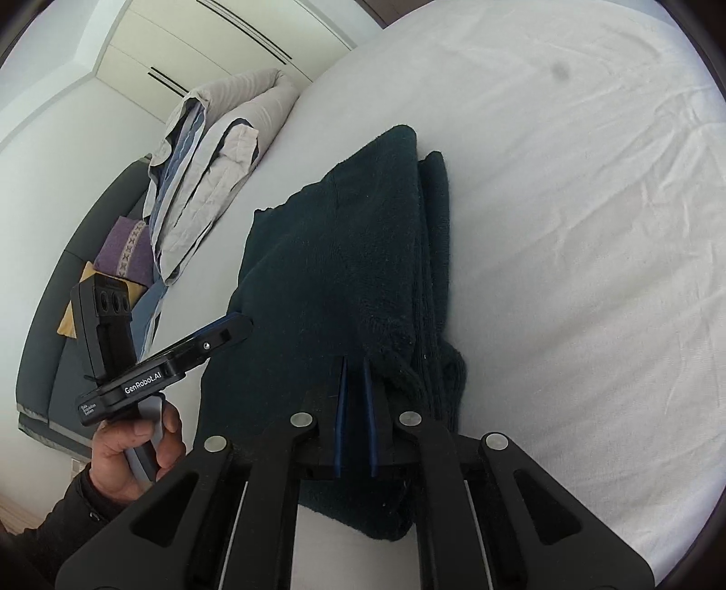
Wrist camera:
Q1. How far away does pixel (x=183, y=351) sit from the point where this was shot?
A1. ~150 mm

Q2. Find the distance between pixel (x=443, y=137) and pixel (x=183, y=351).
A2. ~231 mm

Q3. Give the 3D distance separating pixel (x=453, y=88) and pixel (x=417, y=462).
A3. ~286 mm

Q4. I want to know how far pixel (x=381, y=386) is from the camera.
A4. ~93 mm

Q5. Say the depth of pixel (x=478, y=465).
A5. ~58 mm

Q6. Looking at this photo, what's the depth of pixel (x=453, y=88)?
A6. ~198 mm

Q7. Tell me how far into the scene pixel (x=443, y=137) sits, measured from the camera.
A7. ~173 mm

Q8. So how far is pixel (x=478, y=465) from pixel (x=381, y=386)?
A8. ~44 mm

